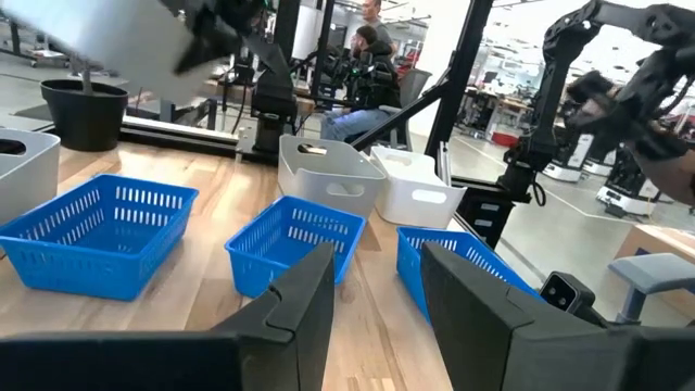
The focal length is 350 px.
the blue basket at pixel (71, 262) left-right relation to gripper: Left.
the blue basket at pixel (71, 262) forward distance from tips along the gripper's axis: 15.1cm.
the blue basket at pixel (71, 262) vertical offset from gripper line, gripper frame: Down by 9.0cm.
